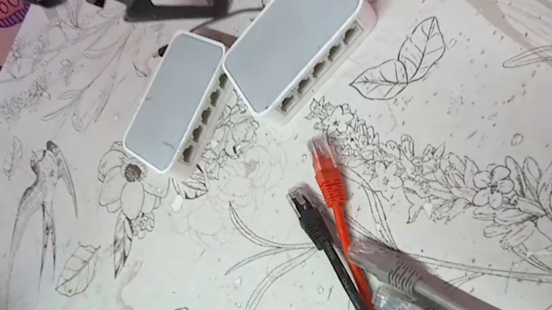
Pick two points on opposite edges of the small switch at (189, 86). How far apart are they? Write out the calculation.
Physical size ≈ 10.4 cm
Endpoints: (151, 169), (212, 39)
Size in pixels = √((212 - 151)² + (169 - 39)²) = 144 px
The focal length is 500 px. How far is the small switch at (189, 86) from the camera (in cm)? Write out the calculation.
Depth = focal length · physical size / size in pixels = 500 · 10.4 / 144 = 36.1 cm
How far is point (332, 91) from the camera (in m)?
0.334
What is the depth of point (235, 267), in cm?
33.4
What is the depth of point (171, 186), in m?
0.391
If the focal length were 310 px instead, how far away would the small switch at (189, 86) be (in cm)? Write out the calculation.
Depth = focal length · physical size / size in pixels = 310 · 10.4 / 144 = 22.4 cm
